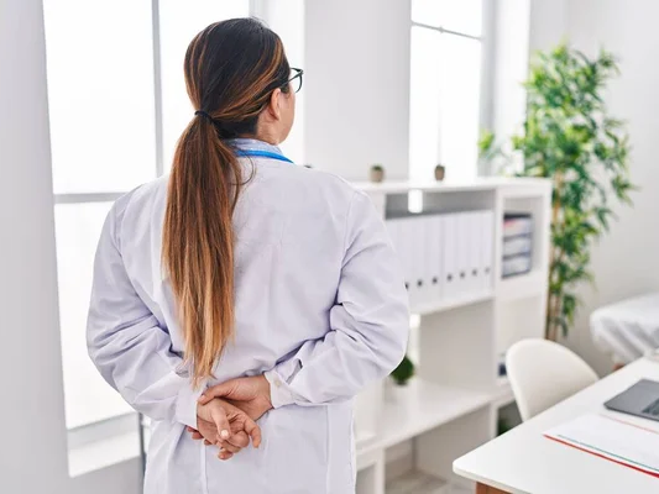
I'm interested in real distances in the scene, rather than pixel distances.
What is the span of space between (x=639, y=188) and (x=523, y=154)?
26.0 inches

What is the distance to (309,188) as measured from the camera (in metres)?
1.12

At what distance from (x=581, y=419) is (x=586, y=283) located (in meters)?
1.92

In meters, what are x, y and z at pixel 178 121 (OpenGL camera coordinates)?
(-0.48, 0.40, -2.19)

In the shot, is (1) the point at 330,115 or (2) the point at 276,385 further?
(1) the point at 330,115

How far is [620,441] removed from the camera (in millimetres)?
1564

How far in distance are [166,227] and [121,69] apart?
1.11 metres

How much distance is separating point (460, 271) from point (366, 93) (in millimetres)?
725

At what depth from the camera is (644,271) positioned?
130 inches

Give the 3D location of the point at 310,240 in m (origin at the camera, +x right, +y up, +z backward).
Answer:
(-0.03, 0.01, -1.11)

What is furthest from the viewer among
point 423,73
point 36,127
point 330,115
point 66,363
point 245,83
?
point 423,73

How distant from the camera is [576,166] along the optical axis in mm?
2904

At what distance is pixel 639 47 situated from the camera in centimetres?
322

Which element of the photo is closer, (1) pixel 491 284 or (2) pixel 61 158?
(2) pixel 61 158

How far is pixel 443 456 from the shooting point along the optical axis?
290 cm

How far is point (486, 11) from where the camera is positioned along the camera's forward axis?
3359 mm

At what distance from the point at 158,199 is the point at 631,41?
9.31ft

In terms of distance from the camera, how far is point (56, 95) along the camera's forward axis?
1.93 meters

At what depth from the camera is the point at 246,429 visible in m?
1.13

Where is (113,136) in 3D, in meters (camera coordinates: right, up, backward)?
(-0.64, 0.33, -2.05)

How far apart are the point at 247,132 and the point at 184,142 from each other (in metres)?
0.11

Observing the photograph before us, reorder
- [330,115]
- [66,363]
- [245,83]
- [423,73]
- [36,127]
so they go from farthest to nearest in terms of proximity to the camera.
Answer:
[423,73] > [330,115] > [66,363] > [36,127] > [245,83]

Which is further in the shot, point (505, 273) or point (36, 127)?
point (505, 273)
